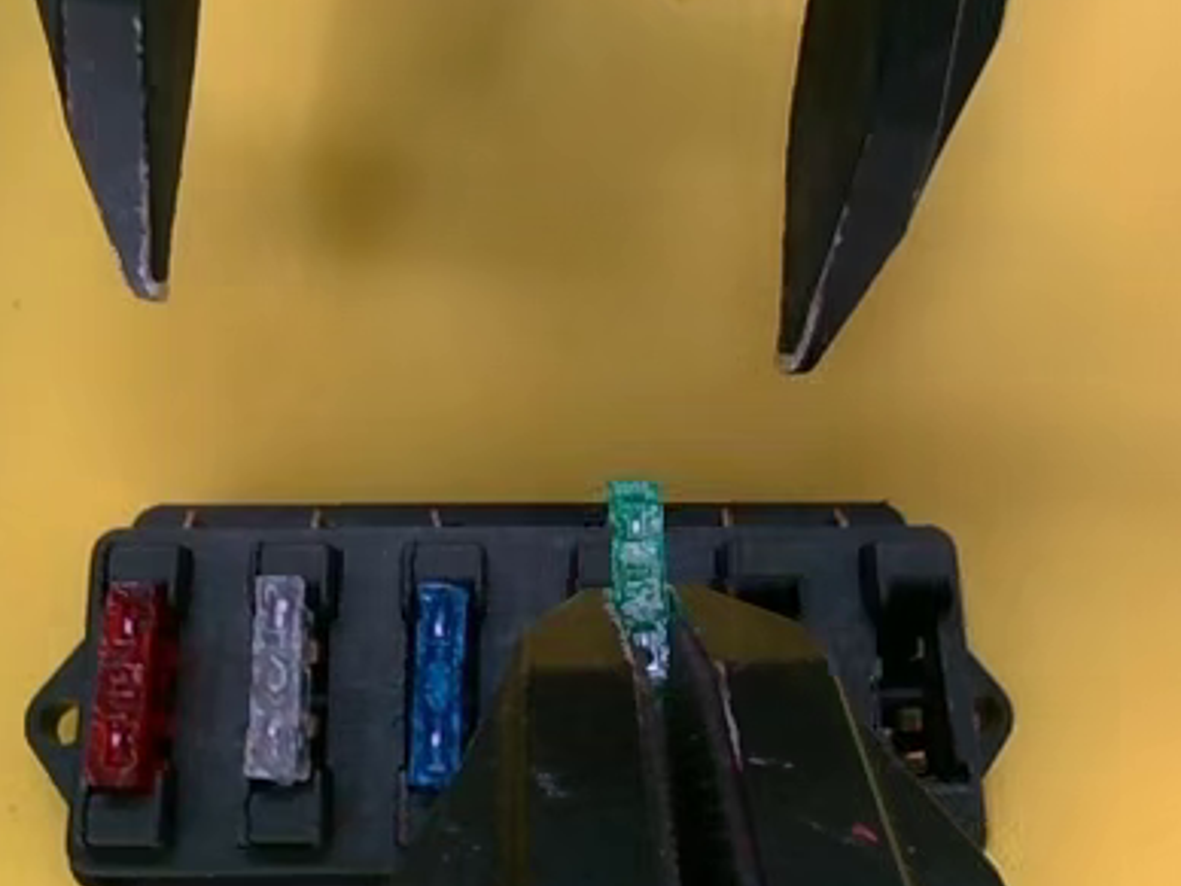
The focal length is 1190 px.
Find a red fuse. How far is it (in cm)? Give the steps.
Pixel: (126, 744)
Endpoints: (120, 793), (146, 584)
Apparent size = √((146 - 120)² + (793 - 584)²) = 211 px
True size ≈ 2.0 cm
Distance = focal length · true size / apparent size = 1190 · 2.0 / 211 = 11.3 cm
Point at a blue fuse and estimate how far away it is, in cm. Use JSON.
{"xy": [436, 698], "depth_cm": 11.3}
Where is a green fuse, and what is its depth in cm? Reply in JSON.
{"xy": [640, 592], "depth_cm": 9.6}
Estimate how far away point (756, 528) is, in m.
0.13
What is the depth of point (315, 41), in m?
0.17
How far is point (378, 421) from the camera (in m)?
0.15
